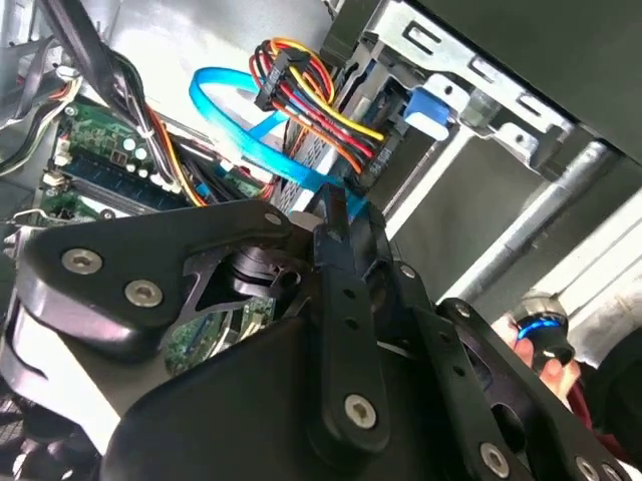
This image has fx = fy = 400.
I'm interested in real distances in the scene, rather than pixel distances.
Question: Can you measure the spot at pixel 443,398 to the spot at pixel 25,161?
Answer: 0.348 m.

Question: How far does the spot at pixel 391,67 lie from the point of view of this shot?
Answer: 0.152 m.

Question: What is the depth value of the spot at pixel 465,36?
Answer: 0.116 m.

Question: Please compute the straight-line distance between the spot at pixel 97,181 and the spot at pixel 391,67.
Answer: 0.224 m.

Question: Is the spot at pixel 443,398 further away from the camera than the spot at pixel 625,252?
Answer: No.

